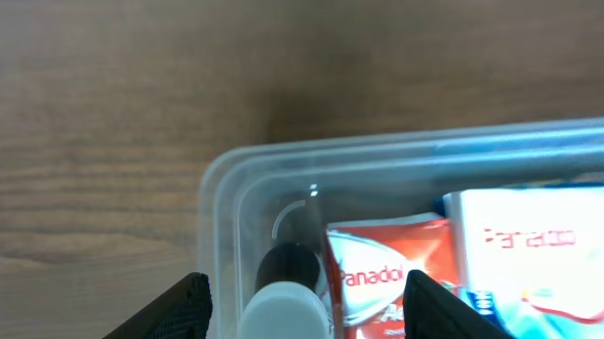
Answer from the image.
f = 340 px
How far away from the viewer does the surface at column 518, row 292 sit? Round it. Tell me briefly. 17 cm, roughly.
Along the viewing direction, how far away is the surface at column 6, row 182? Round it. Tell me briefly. 23 cm from the camera.
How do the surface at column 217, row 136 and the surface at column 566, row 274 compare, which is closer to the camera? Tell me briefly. The closer one is the surface at column 566, row 274.
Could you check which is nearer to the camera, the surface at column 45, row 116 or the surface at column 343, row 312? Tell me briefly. I'd say the surface at column 343, row 312.
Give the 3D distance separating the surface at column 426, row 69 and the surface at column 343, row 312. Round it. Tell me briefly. Around 18 cm.
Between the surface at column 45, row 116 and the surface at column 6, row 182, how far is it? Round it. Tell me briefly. 5 cm or so.
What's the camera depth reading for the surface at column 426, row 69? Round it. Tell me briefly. It's about 24 cm away.
